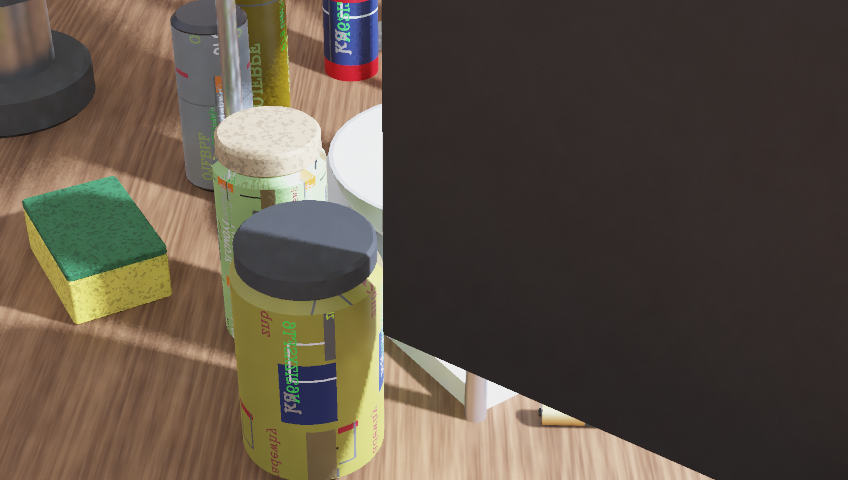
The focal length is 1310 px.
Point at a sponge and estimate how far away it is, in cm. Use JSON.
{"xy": [97, 249], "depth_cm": 83.4}
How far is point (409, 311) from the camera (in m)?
0.655
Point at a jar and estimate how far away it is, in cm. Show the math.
Location: (309, 339)
Edge pixels: (235, 341), (383, 339)
Span in pixels = sqrt((383 - 235)^2 + (341 - 339)^2) = 148 px
True span: about 7.7 cm
Distance from the camera = focal length * true span / span in pixels = 1310 * 7.7 / 148 = 68.2 cm
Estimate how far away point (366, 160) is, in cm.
91.8
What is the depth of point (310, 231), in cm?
67.5
